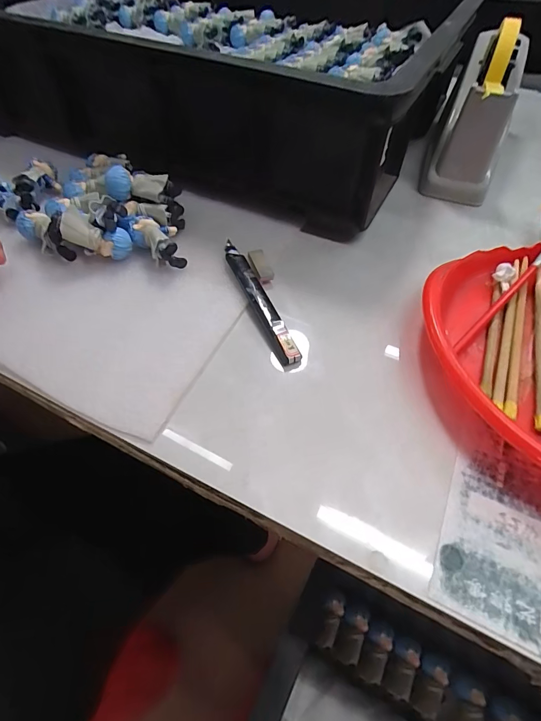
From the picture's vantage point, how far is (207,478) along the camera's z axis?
222mm

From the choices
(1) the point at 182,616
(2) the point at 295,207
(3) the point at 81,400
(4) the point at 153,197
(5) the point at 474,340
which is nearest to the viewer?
(3) the point at 81,400

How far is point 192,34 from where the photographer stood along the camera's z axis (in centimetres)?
51.5

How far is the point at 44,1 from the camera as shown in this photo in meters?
0.531

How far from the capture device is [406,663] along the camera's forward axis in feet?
1.184

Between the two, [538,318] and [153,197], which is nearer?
[538,318]

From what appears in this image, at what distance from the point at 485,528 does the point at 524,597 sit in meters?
0.034

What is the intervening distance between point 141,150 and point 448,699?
0.640 meters

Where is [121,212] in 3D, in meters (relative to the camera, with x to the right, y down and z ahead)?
(-0.129, -0.128, 0.319)

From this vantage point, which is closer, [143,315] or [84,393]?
[84,393]

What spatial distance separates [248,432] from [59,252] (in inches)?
9.48

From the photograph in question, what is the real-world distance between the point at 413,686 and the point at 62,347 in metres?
0.444

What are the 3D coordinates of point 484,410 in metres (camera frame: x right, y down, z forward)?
(0.130, 0.030, 0.222)

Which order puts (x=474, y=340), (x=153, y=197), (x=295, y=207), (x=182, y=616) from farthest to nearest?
(x=182, y=616) > (x=295, y=207) > (x=153, y=197) > (x=474, y=340)

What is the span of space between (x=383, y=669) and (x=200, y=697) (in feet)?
1.845

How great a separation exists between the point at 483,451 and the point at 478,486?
0.025 m

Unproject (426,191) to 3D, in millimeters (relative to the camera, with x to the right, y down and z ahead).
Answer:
(173, -187, 404)

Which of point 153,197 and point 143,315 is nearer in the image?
point 143,315

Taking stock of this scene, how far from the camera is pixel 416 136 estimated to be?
1.622 ft

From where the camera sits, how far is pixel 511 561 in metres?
0.199

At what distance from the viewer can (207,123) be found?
346 mm

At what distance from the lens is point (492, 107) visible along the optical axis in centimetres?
33.5

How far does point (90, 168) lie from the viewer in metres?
0.382
